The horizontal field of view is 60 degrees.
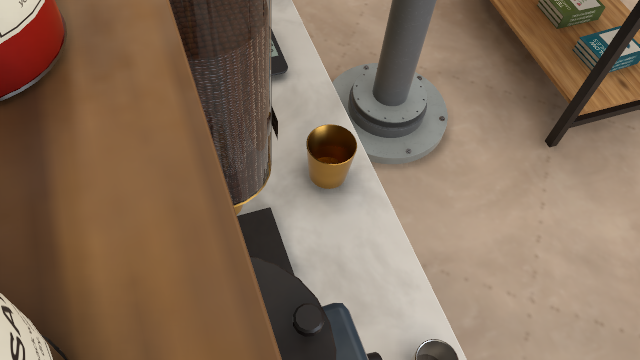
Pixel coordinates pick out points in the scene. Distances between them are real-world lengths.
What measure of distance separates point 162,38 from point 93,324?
6.20 inches

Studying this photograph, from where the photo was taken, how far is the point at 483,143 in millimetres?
2403

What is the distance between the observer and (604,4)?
263.9 cm

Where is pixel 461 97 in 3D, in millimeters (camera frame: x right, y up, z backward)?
(647, 377, -2542)

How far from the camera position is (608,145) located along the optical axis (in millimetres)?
2447

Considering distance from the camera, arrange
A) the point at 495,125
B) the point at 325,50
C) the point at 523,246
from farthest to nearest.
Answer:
1. the point at 325,50
2. the point at 495,125
3. the point at 523,246

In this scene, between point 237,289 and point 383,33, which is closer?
point 237,289

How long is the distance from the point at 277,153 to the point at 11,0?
946 millimetres

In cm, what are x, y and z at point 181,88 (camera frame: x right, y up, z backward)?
(-7.0, 4.6, -28.1)

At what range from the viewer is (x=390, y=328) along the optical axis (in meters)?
0.99

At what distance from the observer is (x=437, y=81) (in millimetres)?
2587

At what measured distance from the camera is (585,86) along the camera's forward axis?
6.966ft

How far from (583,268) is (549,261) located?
129 millimetres

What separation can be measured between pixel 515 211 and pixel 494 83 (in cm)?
69.6

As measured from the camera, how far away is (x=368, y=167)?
118.3 cm

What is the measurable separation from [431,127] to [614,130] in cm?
85.8

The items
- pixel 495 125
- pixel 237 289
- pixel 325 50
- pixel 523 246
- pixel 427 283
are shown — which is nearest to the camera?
pixel 237 289

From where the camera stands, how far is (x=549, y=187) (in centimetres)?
229.9

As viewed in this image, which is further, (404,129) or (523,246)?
(404,129)

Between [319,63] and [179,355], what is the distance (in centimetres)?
118.7

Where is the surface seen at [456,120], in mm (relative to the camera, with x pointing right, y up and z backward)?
(605, 264, -2464)

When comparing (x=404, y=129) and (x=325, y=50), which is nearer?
(x=404, y=129)

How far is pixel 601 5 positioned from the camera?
251.8cm
